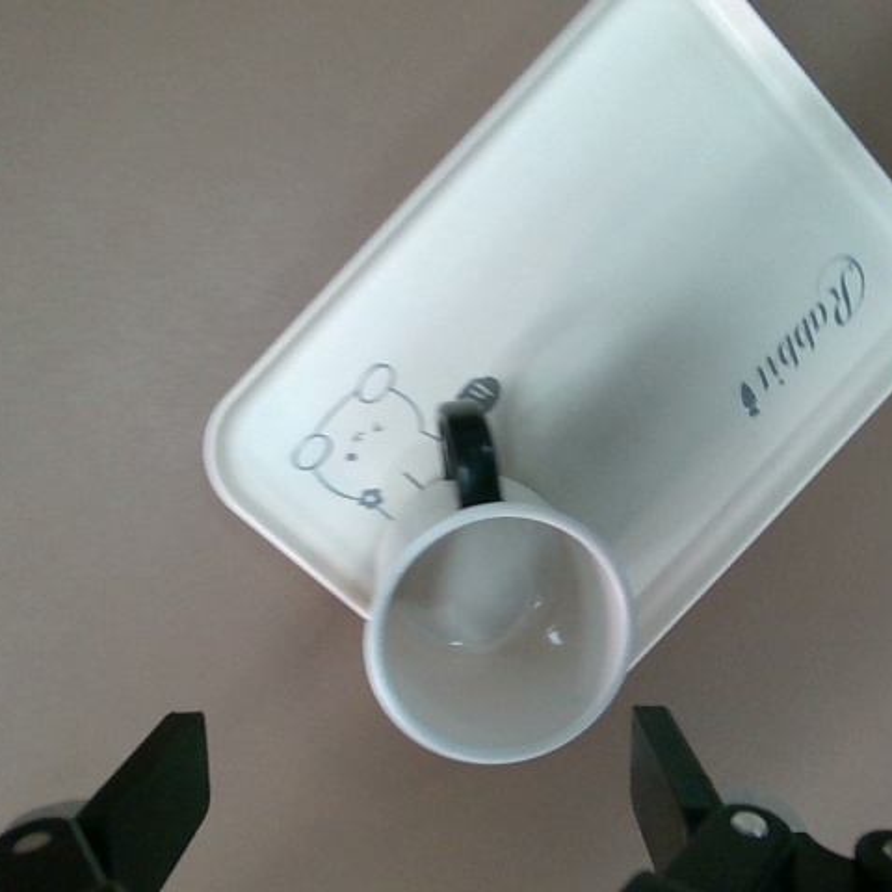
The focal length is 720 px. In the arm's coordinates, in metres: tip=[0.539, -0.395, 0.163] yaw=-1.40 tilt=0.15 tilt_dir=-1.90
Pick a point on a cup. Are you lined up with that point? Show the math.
Cup: at (502, 643)
Going straight down, the gripper lands at: (398, 534)
Error right in the image ≈ 0.046 m
Error up in the image ≈ -0.055 m
Image right, in the arm's axes = (cos(yaw), sin(yaw)) = (cos(-1.40), sin(-1.40)) = (0.170, -0.985)
Image up, in the arm's axes = (-sin(yaw), cos(yaw)) = (0.985, 0.170)
Move = error right × image right + error up × image up = 0.046 × (0.170, -0.985) + (-0.055) × (0.985, 0.170) = (-0.046, -0.055) m
Target = tip + move = (0.539, -0.395) + (-0.046, -0.055) = (0.493, -0.450) m
Distance to move = √((-0.046)² + (-0.055)²) = 0.072 m
Lined up (within 0.02 m)? 0.072 ≥ 0.02, so no
